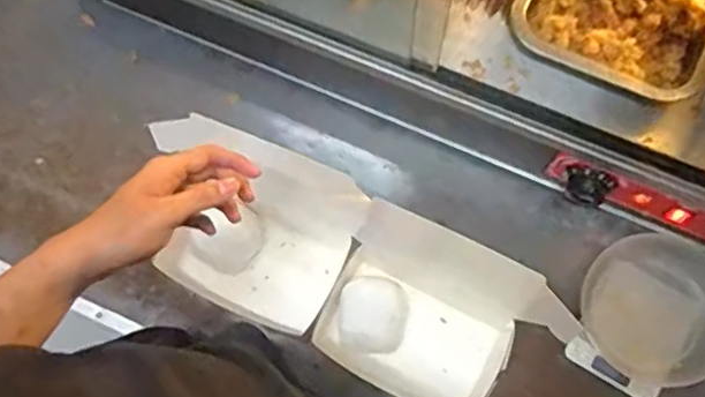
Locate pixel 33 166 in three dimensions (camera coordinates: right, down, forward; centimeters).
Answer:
(-37.6, -3.7, 80.0)

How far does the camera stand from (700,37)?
0.661 meters

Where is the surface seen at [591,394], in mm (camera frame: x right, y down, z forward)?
(258, 211, 715)

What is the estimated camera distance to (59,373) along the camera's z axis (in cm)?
37.5

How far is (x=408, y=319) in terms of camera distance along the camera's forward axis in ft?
2.443

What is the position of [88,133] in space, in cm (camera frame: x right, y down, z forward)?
(-31.4, -7.7, 80.5)

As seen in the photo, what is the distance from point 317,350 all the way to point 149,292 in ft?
0.662

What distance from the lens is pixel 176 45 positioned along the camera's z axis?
83.6cm

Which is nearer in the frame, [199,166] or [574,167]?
[199,166]

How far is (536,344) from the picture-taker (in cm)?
71.8

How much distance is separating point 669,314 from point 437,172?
295 mm

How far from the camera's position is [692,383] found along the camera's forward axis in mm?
664

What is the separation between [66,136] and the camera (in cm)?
81.2

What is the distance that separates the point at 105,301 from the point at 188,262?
4.01 inches

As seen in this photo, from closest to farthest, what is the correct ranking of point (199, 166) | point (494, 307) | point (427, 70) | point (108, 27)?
point (199, 166)
point (427, 70)
point (494, 307)
point (108, 27)

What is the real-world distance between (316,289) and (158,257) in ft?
0.580

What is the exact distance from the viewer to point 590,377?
718 mm

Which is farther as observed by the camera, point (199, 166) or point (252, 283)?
point (252, 283)

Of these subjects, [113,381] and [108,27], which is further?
[108,27]

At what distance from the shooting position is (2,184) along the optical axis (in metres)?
0.797

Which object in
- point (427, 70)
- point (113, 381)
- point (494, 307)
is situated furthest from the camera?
point (494, 307)

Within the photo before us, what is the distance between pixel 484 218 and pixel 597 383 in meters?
0.217

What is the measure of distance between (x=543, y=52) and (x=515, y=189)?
0.593ft
